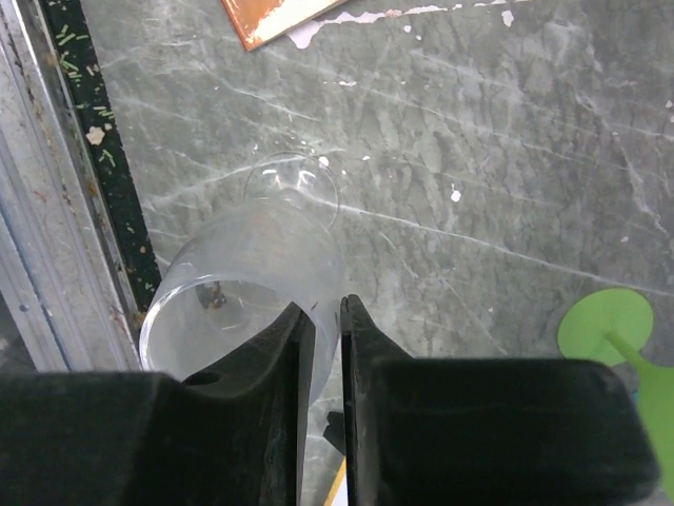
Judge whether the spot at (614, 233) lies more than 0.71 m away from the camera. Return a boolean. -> false
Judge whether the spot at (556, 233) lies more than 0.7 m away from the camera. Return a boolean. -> false
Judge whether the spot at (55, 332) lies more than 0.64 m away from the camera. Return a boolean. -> false
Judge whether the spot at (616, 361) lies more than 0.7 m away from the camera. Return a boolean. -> false
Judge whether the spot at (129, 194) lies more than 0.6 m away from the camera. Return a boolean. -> false
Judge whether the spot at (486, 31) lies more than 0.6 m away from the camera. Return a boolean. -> false
